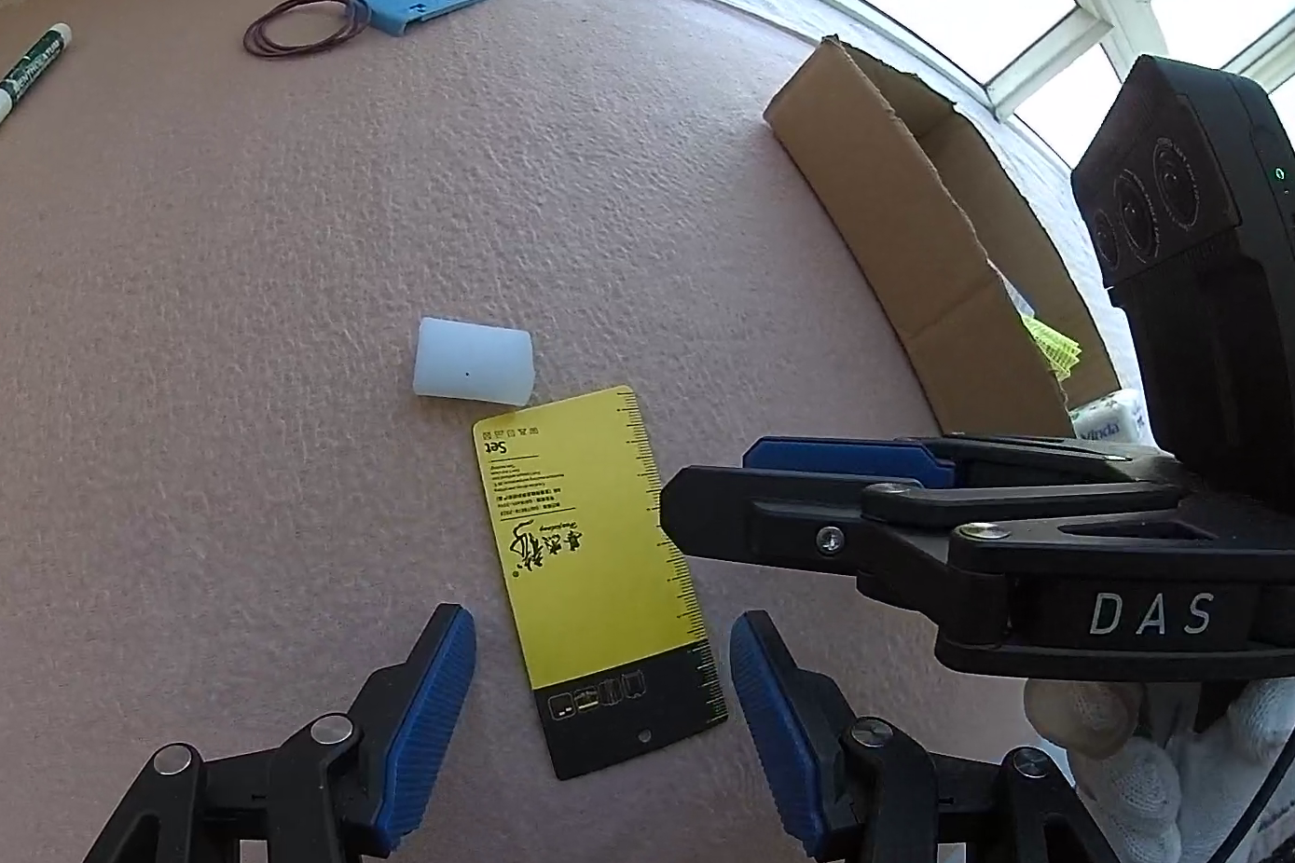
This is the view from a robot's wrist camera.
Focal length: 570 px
Q1. In the real world, how long is the white cylinder?
A1. Roughly 0.031 m

Q2. Which object, the pink mat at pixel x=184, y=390 or the open cardboard box, has more distance to the camera?
A2. The open cardboard box

Q3. depth from camera for the white cylinder
A3. Roughly 0.139 m

Q4. What distance is there between the pink mat and the open cardboard box at pixel x=909, y=205?
A4. Roughly 0.276 m

